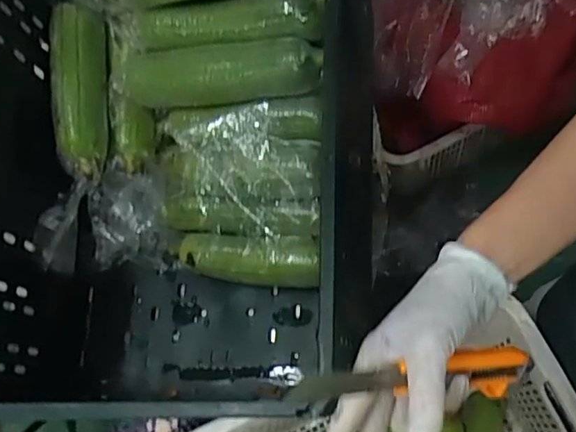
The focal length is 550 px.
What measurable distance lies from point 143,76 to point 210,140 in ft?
0.356

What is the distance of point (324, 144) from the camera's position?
482mm

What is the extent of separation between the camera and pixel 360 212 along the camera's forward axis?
2.957 ft

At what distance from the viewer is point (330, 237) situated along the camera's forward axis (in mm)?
469

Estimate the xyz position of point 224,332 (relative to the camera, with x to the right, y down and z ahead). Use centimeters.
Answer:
(-7.5, 15.5, 74.3)

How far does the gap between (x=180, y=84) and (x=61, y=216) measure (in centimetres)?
20.6

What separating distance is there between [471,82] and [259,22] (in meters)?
0.349

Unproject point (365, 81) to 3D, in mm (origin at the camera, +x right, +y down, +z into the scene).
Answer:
(128, -203, 864)

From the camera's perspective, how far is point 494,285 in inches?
12.69

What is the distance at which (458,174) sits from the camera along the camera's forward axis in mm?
1151

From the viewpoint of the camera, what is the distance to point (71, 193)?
2.372ft

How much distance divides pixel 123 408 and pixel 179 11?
44.9 cm

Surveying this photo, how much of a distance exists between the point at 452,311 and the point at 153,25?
528mm

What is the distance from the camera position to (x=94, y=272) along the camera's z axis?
2.553 feet

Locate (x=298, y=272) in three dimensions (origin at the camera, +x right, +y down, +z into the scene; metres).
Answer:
(0.019, 0.071, 0.682)

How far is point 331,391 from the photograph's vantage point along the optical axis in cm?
29.4

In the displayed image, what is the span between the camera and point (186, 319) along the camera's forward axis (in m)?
0.758

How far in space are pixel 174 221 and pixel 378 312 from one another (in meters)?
0.436
